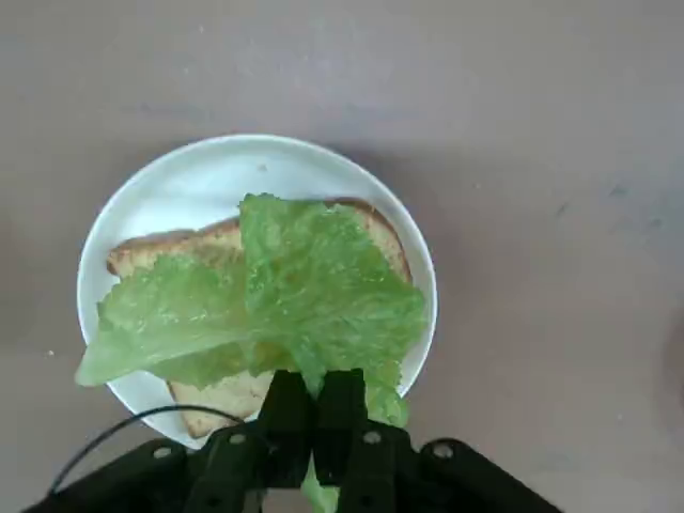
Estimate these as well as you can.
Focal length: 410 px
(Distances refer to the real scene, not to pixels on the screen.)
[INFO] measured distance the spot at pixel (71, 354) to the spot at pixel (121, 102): 14.6cm
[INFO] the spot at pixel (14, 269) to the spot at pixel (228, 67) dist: 15.8cm
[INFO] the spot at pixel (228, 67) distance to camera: 19.9cm
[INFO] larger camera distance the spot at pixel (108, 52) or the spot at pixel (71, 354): the spot at pixel (71, 354)
